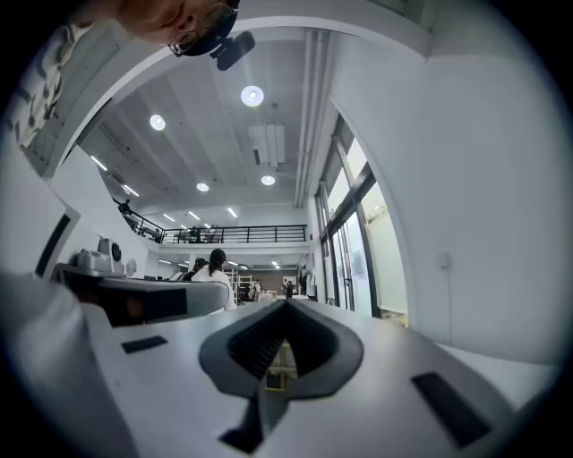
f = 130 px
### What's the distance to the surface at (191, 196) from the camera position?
Around 542 centimetres

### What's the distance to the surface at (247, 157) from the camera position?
Around 423 centimetres

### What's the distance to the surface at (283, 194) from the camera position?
Around 588 centimetres

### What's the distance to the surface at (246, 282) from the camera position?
Around 628 centimetres

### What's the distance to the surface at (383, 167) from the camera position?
Around 111 centimetres

